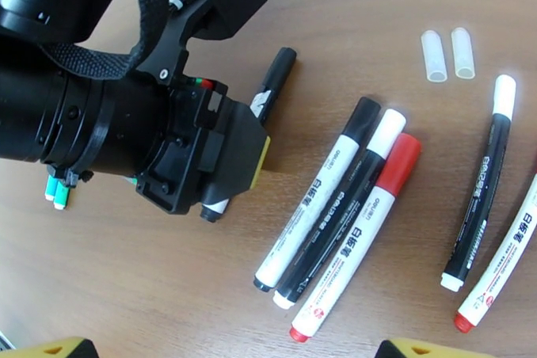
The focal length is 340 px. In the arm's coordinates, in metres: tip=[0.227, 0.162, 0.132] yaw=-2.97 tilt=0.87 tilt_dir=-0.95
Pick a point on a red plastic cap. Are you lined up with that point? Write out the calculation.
Red plastic cap: pixel (462, 324)
Going straight down, the gripper lands at: (338, 315)
Gap right in the picture ≈ 0.080 m
Gap up in the picture ≈ -0.012 m
Picture right, in the arm's axes = (cos(yaw), sin(yaw)) = (cos(-2.97), sin(-2.97)) = (-0.985, -0.171)
Picture up, in the arm's axes = (-sin(yaw), cos(yaw)) = (0.171, -0.985)
Move = gap right × picture right + gap up × picture up = 0.080 × (-0.985, -0.171) + (-0.012) × (0.171, -0.985) = (-0.081, -0.002) m
New position = tip + move = (0.227, 0.162) + (-0.081, -0.002) = (0.146, 0.160) m
Distance to move = √((-0.081)² + (-0.002)²) = 0.081 m
Lined up (within 0.02 m)? 0.081 ≥ 0.02, so no
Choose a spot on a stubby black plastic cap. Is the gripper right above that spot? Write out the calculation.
Stubby black plastic cap: pixel (361, 122)
Going straight down, the gripper lands at: (338, 315)
Gap right in the picture ≈ 0.028 m
Gap up in the picture ≈ 0.119 m
Picture right, in the arm's axes = (cos(yaw), sin(yaw)) = (cos(-2.97), sin(-2.97)) = (-0.985, -0.171)
Picture up, in the arm's axes = (-sin(yaw), cos(yaw)) = (0.171, -0.985)
Move = gap right × picture right + gap up × picture up = 0.028 × (-0.985, -0.171) + 0.119 × (0.171, -0.985) = (-0.007, -0.122) m
New position = tip + move = (0.227, 0.162) + (-0.007, -0.122) = (0.220, 0.040) m
Distance to move = √((-0.007)² + (-0.122)²) = 0.122 m
Lined up (within 0.02 m)? 0.122 ≥ 0.02, so no
